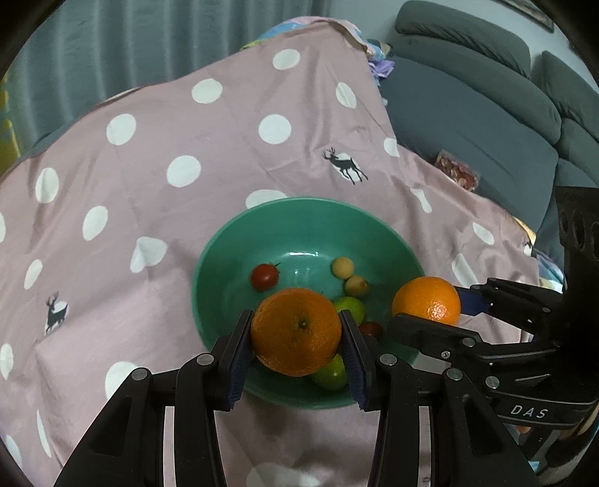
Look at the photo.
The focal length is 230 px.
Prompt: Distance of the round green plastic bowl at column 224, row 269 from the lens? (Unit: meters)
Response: roughly 0.228 meters

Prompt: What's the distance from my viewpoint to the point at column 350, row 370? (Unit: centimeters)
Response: roughly 8.7 centimeters

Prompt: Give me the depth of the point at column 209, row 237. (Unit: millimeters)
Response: roughly 310 millimeters

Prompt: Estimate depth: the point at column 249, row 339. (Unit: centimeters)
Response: roughly 9.8 centimeters

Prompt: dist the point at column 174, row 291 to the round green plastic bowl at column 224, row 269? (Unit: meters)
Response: roughly 0.063 meters

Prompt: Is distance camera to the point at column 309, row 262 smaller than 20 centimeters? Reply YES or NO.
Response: NO

